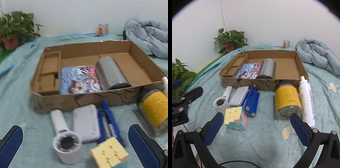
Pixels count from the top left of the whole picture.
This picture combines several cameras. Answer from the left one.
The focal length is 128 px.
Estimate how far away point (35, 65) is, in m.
0.64
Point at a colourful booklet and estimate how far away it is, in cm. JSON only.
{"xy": [80, 80], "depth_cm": 44.2}
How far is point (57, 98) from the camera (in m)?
0.35
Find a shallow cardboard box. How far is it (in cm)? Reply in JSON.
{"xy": [144, 65], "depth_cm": 51.8}
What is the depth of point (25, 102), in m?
0.42
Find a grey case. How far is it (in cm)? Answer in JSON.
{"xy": [87, 124], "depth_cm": 32.2}
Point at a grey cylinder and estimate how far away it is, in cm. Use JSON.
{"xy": [111, 73], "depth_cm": 39.5}
